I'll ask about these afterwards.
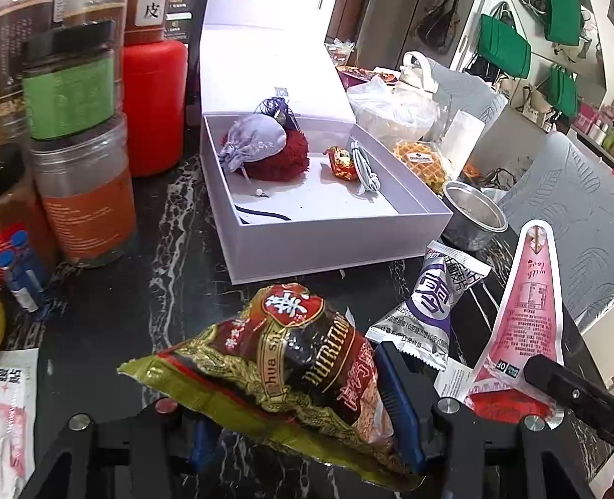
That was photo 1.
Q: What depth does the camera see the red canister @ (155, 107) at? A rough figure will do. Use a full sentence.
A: By my estimate, the red canister @ (155, 107) is 27 centimeters from the camera.
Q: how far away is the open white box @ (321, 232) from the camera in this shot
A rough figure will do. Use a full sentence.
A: From where the picture was taken, the open white box @ (321, 232) is about 24 centimeters away.
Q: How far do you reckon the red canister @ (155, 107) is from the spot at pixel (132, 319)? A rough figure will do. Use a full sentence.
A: The real-world distance between the red canister @ (155, 107) and the spot at pixel (132, 319) is approximately 22 centimeters.
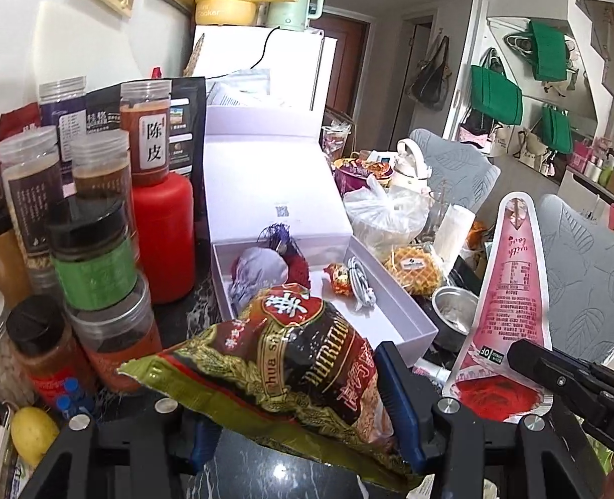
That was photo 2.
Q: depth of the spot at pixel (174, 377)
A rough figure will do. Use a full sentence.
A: The distance between the lens and the spot at pixel (174, 377) is 6 centimeters.
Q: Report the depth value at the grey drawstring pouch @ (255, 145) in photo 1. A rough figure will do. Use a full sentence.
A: The grey drawstring pouch @ (255, 145) in photo 1 appears at a camera distance of 30 centimeters.
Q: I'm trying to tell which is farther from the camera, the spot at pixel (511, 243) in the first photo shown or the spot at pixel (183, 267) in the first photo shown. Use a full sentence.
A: When the spot at pixel (511, 243) in the first photo shown and the spot at pixel (183, 267) in the first photo shown are compared by camera distance, the farther is the spot at pixel (511, 243) in the first photo shown.
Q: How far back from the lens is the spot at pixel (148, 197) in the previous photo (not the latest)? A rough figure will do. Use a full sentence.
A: The spot at pixel (148, 197) in the previous photo (not the latest) appears at a camera distance of 29 centimeters.
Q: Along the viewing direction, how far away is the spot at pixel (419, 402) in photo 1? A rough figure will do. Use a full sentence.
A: The spot at pixel (419, 402) in photo 1 is at a depth of 8 centimeters.
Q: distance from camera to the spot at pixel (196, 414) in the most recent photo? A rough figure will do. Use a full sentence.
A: Looking through the camera, the spot at pixel (196, 414) in the most recent photo is about 7 centimeters away.
